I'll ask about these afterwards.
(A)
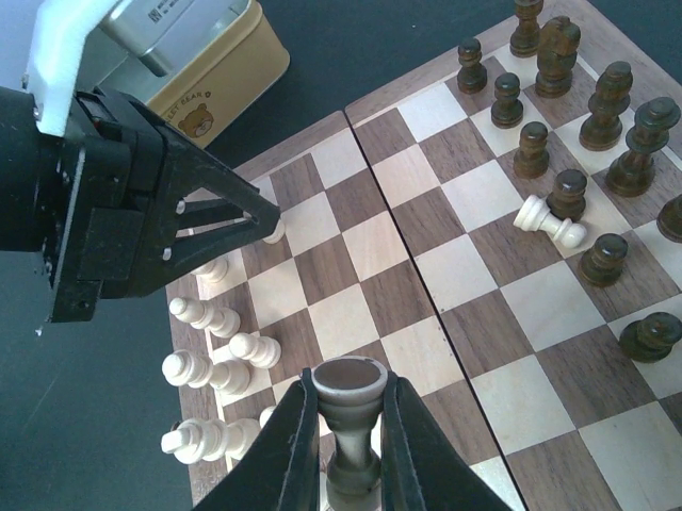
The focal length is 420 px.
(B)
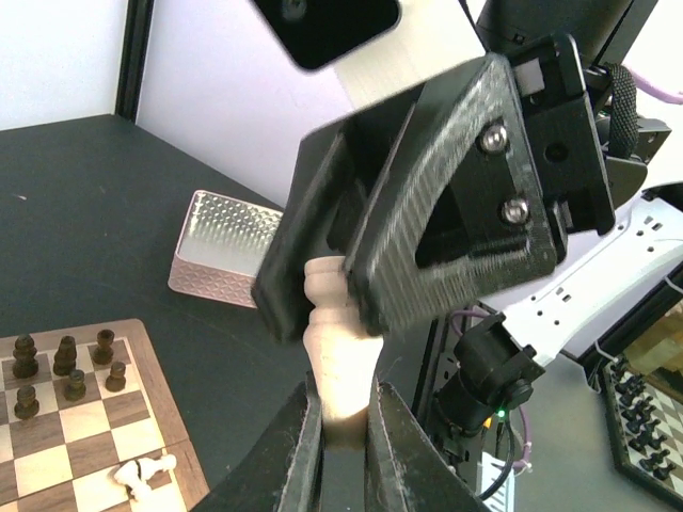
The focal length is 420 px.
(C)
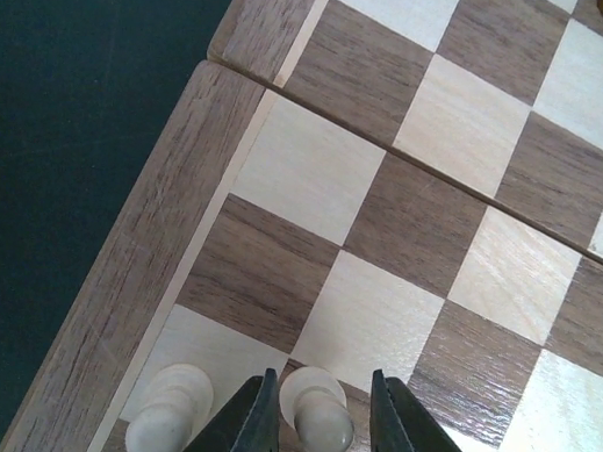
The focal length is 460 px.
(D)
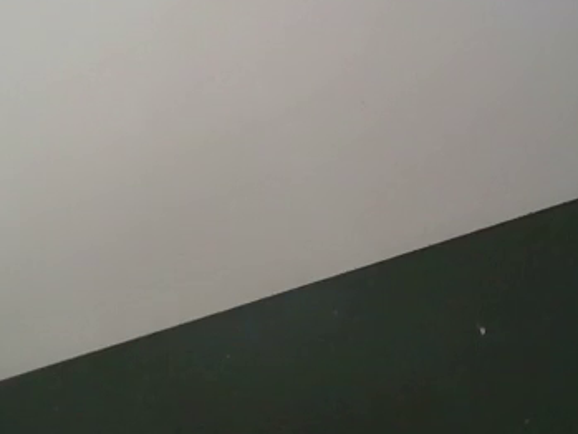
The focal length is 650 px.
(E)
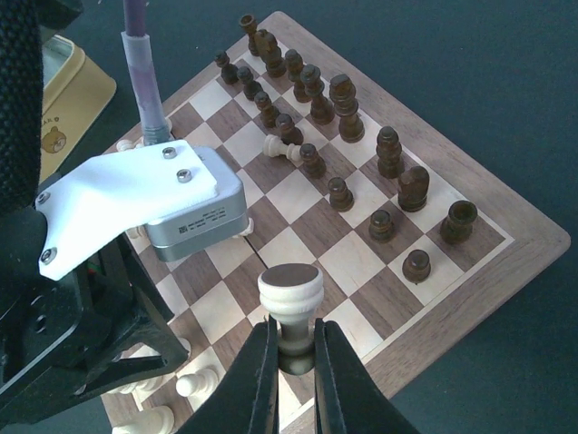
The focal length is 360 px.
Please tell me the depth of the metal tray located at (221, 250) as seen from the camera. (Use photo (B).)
609 millimeters

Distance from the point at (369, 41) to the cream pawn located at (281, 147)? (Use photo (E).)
138 millimeters

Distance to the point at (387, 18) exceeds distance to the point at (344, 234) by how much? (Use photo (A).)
87 millimeters

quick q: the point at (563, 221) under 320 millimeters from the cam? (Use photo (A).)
Yes

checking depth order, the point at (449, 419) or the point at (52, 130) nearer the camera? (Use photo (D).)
The point at (449, 419)

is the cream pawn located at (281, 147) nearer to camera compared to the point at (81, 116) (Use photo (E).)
Yes

